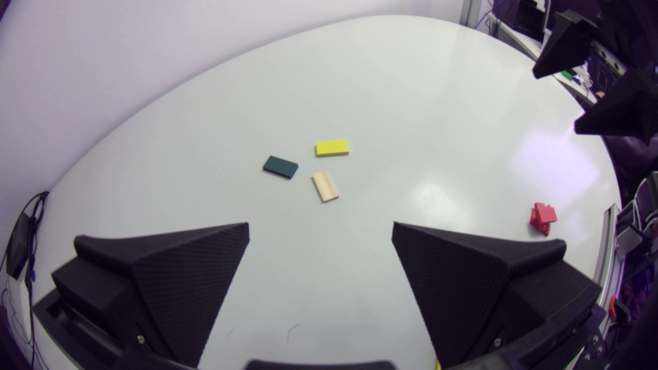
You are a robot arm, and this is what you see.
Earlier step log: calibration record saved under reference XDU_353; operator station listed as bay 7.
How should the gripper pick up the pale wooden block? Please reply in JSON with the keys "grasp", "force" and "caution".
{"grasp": "close the jaws across its two long sides", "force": "gentle", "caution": "avoid knocking the neighbouring blocks"}
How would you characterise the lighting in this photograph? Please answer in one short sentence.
The scene is brightly lit, with visible glare reflecting off the tabletop.
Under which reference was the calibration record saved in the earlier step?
Reference XDU_353
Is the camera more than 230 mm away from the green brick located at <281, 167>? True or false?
True
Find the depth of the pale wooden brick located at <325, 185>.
The scene depth at the pale wooden brick located at <325, 185> is 274 mm.
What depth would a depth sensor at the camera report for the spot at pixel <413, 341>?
From the lens, the spot at pixel <413, 341> is about 165 mm away.
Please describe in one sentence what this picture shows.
A wide-angle view from a gripper shows its black jaws above a white table holding a few small rectangular blocks and a small red object, with cables and equipment around the edges.
